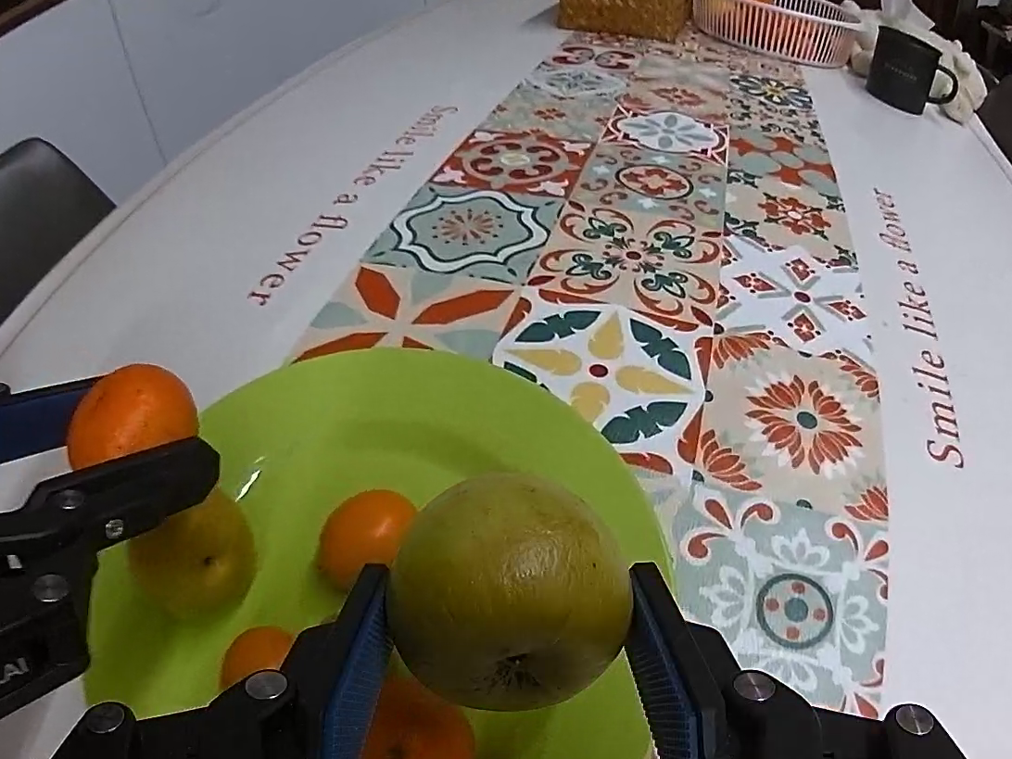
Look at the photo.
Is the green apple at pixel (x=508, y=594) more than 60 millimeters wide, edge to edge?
no
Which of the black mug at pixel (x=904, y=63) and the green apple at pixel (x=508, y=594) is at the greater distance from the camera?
the black mug
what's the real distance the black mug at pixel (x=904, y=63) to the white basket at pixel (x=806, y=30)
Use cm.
about 13.3 centimeters
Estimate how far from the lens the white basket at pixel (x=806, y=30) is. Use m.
about 0.517 meters
